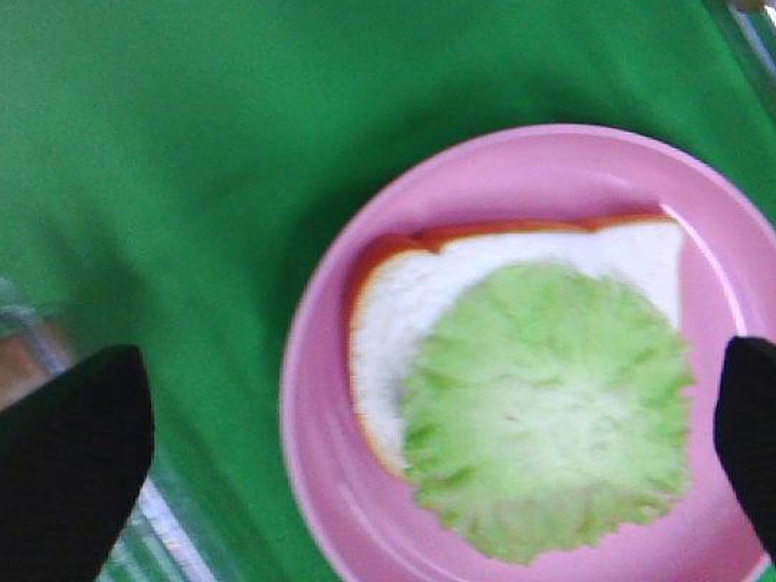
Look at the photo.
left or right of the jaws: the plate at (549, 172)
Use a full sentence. Relative to the end effector, the plate at (549, 172) falls on the right.
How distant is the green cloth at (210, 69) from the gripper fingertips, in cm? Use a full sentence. The distance separating the green cloth at (210, 69) from the fingertips is 18.8 centimeters.
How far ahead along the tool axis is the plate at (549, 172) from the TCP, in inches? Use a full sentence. The forward offset of the plate at (549, 172) from the gripper's fingertips along the approach axis is 6.3 inches.
